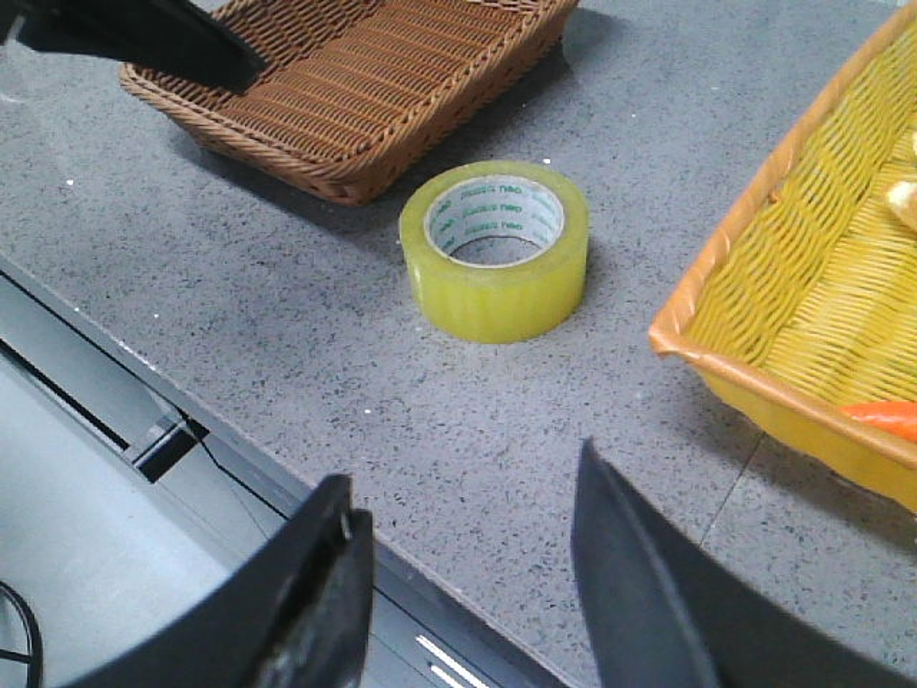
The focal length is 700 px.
> If this photo were printed mirror-reversed across a two-page spread, which page would the yellow basket seen at (791, 314) be on, right or left?
[1] right
[2] left
2
> If this picture were projected onto a translucent screen, which side would the yellow basket seen at (791, 314) be on for someone watching from behind it: right or left?
[1] right
[2] left
2
